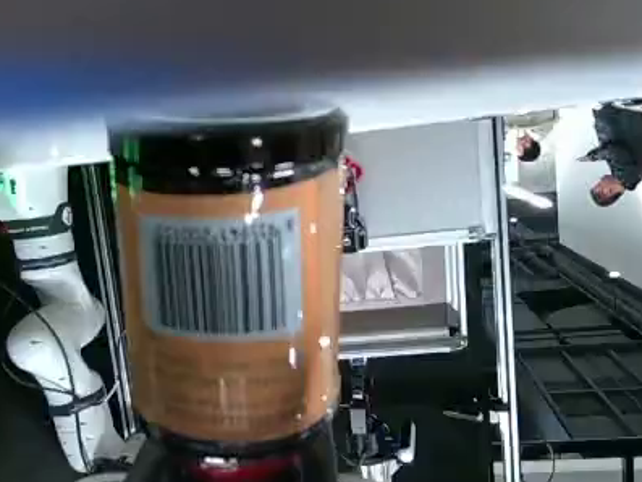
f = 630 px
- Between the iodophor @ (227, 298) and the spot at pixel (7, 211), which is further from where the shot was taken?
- The spot at pixel (7, 211)
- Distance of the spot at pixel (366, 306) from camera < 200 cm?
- Yes
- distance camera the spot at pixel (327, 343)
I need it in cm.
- Approx. 11.4 cm
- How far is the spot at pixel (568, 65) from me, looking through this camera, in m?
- Approx. 0.074 m
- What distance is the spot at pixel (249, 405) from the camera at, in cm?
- Approx. 10.9 cm
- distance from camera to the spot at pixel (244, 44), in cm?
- Approx. 7.1 cm
